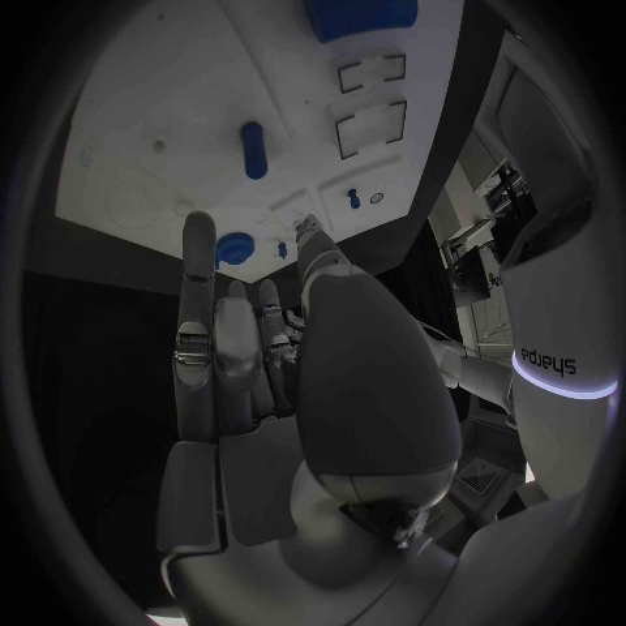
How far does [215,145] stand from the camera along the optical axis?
10.3cm

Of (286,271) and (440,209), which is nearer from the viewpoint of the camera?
(286,271)

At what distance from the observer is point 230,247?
0.752 feet

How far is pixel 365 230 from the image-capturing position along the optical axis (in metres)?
0.325

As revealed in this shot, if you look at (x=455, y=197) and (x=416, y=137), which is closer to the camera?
(x=416, y=137)

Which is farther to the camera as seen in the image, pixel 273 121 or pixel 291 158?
pixel 291 158

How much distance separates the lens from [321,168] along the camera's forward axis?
0.563 ft

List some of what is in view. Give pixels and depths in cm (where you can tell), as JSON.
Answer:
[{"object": "board", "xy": [155, 106]}, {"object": "blue peg", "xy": [254, 148], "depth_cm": 9.8}]

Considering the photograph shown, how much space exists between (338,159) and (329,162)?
0.011 metres

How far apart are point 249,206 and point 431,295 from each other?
1.440 meters

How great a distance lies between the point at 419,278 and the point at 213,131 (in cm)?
146.7

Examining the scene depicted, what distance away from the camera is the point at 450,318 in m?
1.138

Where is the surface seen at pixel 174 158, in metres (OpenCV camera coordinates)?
(-0.107, -0.098, 0.095)

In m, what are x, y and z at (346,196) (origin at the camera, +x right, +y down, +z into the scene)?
(0.052, -0.127, 0.218)

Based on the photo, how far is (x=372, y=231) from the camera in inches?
13.53

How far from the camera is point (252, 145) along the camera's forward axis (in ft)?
0.322

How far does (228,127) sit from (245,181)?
5.9cm

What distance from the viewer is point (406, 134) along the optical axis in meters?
0.139
